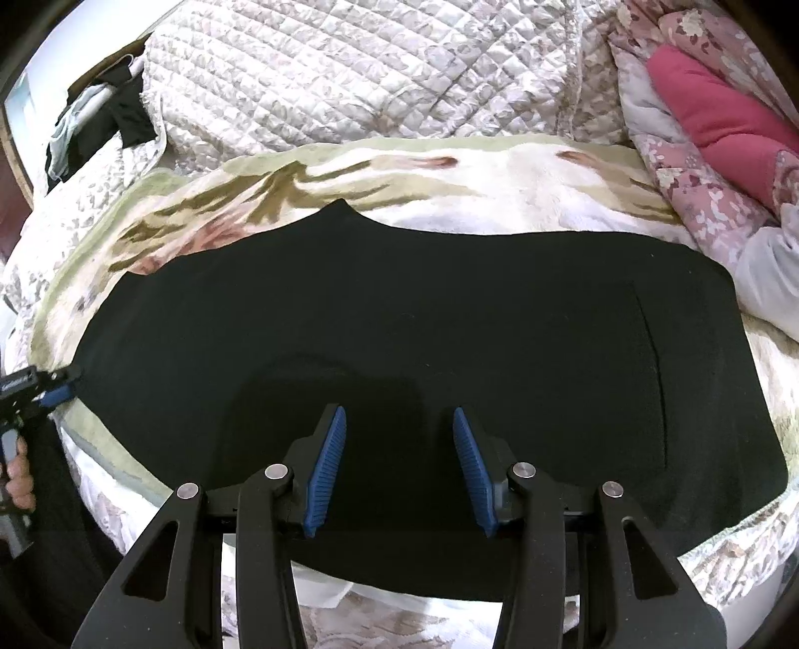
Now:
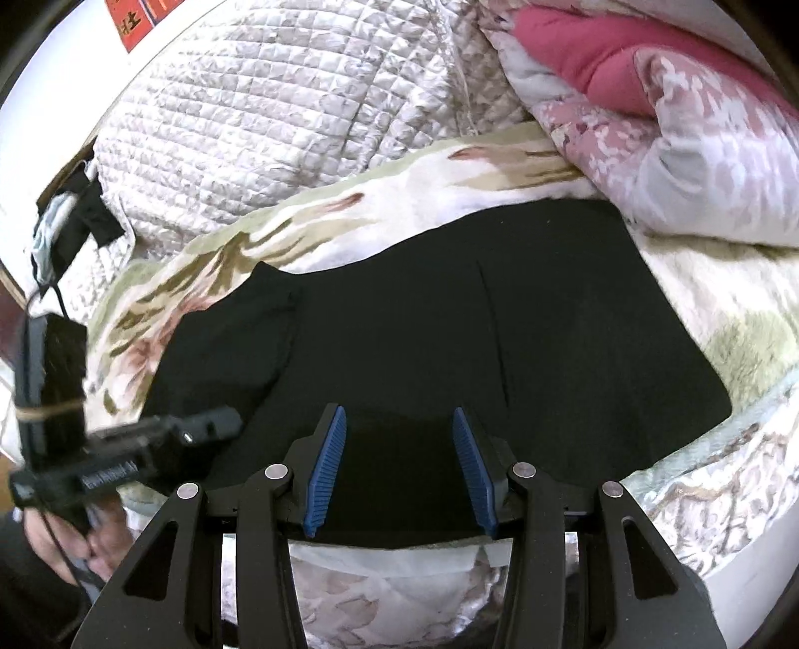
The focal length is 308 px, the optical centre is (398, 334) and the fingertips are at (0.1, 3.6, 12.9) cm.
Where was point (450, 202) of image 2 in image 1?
[573, 205]
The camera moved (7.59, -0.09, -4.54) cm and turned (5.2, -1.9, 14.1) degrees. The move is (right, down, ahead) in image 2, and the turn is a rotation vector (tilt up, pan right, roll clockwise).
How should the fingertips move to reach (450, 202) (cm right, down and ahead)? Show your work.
Same point in image 1: (573, 205)
Lens distortion: too large to triangulate
Depth by eye ≈ 25.2 cm
Right of the camera ≈ 4.7 cm
Down from the camera ≈ -11.6 cm
Offset = (right, down, depth) − fingertips = (4.7, -11.6, 25.2) − (0.1, 3.6, 12.9) = (4.6, -15.2, 12.3) cm
Would the fingertips close on that exact spot? no
